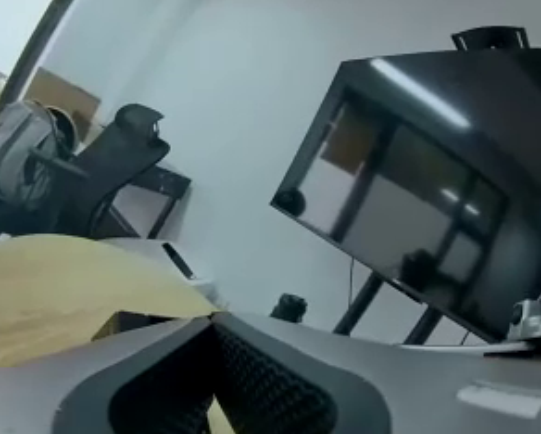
the spot at (x=210, y=169) depth value - 148 cm
d(the spot at (x=134, y=30), the spot at (x=210, y=169)) - 154 cm
range to the spot at (x=115, y=4) - 156 cm
depth to the spot at (x=134, y=30) - 179 cm
